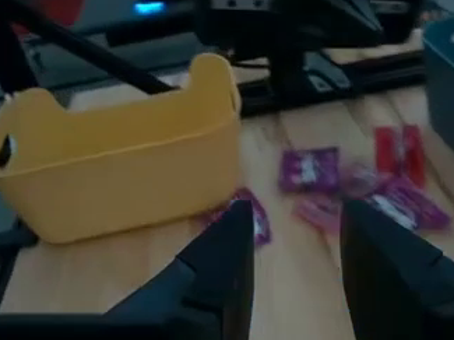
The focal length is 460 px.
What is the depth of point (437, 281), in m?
0.066
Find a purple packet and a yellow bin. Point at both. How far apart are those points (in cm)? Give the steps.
Purple packet: pixel (308, 168), depth ≈ 53.3 cm
Yellow bin: pixel (122, 167), depth ≈ 43.5 cm
Difference across the image ≈ 19.2 cm
Depth difference = 53.3 − 43.5 = 9.8 cm
Straight-line distance = √(difference across the image² + depth difference²) = √(19.2² + 9.8²) = 21.6 cm
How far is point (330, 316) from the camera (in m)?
0.387
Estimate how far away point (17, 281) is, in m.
0.466
